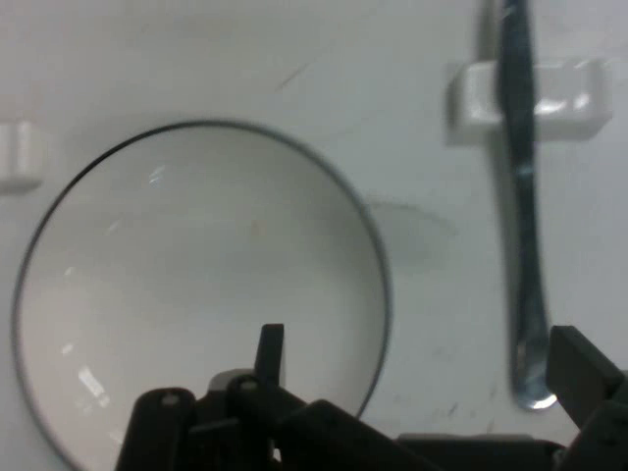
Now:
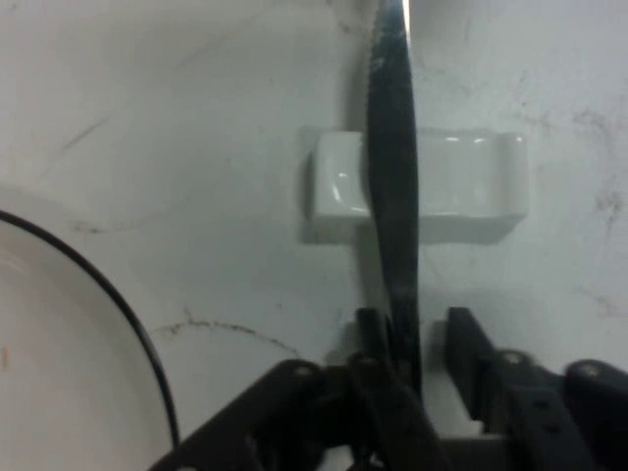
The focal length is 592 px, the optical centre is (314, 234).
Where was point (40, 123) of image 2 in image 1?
[263, 69]
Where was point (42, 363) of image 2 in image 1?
[282, 228]
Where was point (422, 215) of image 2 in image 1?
[539, 119]
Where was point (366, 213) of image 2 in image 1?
[499, 120]
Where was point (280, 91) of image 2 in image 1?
[428, 37]
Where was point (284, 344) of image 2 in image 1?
[439, 213]
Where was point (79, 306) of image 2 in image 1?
[302, 191]
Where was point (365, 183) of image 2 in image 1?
[498, 99]
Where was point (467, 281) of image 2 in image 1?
[568, 166]
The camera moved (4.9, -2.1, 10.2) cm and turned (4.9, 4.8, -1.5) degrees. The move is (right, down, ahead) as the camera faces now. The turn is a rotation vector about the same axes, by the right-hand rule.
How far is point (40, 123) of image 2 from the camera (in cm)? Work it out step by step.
Same point in image 1: (263, 69)
Lens distortion: small
With the camera's turn undone = (263, 69) rotated by (-4.9, -4.8, 1.5) degrees = (218, 119)
Shift in x = 218 - 40 = 178 px
Pixels from centre = 218 - 314 = -96 px
Depth = (focal length * move right - pixels from centre * move ahead) / shift = (592 * 4.9 - (-96) * 10.2) / 178 = (2900.8 - (-979.2)) / 178 = 3880 / 178 = 21.8 cm
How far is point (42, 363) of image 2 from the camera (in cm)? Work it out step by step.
Same point in image 1: (282, 228)
Lens distortion: small
With the camera's turn undone = (282, 228) rotated by (-4.9, -4.8, 1.5) degrees = (231, 277)
Shift in x = 231 - 42 = 189 px
Pixels from centre = 231 - 314 = -83 px
Depth = (focal length * move right - pixels from centre * move ahead) / shift = (592 * 4.9 - (-83) * 10.2) / 189 = (2900.8 - (-846.6)) / 189 = 3747.4 / 189 = 19.8 cm
